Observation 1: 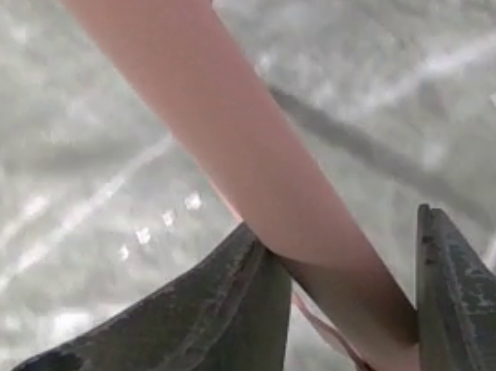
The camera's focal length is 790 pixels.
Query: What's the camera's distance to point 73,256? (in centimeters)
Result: 29.4 centimetres
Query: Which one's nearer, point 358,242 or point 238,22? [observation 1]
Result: point 358,242
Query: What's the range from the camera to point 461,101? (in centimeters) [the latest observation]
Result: 28.3 centimetres
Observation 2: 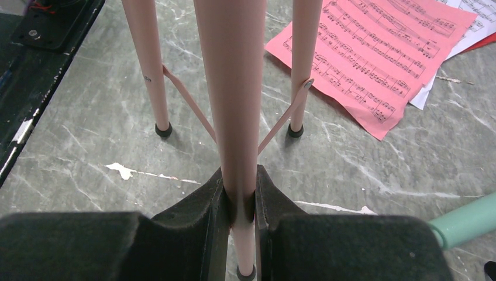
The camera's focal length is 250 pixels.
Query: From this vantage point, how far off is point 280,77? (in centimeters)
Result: 36.3 centimetres
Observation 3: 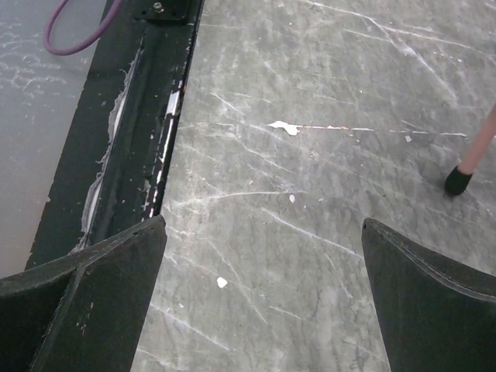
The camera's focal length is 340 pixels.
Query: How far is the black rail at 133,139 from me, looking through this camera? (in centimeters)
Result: 38.5 centimetres
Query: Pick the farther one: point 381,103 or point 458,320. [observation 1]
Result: point 381,103
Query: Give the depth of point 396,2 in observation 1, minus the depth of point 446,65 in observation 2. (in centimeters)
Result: -10.1 centimetres
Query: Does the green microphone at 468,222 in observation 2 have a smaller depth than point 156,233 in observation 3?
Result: no
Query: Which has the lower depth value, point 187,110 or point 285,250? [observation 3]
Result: point 285,250
